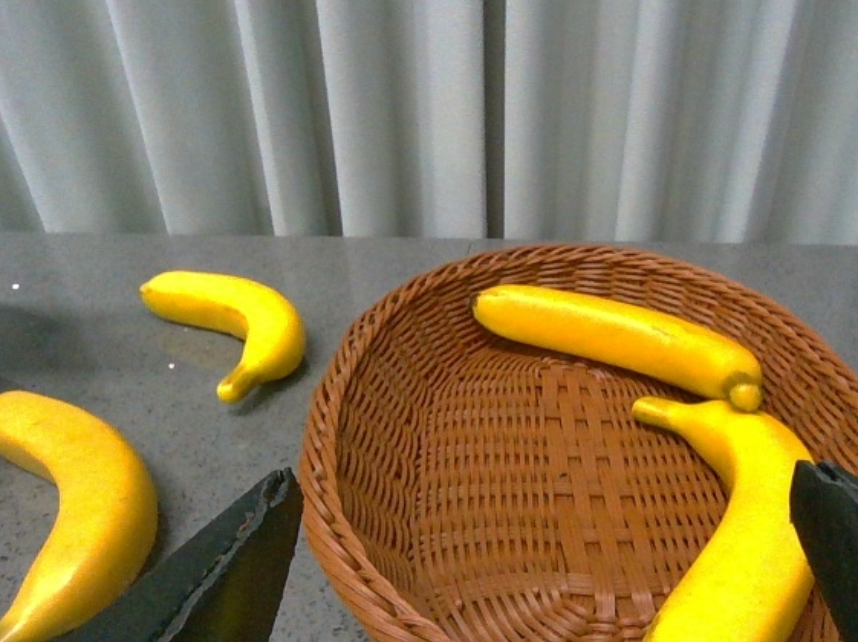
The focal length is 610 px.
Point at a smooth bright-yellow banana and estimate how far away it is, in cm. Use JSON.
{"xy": [666, 347], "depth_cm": 35.8}
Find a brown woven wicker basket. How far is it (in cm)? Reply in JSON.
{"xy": [505, 528], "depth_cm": 28.5}
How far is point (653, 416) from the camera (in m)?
0.339
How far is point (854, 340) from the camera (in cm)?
45.9
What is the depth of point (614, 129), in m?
0.613
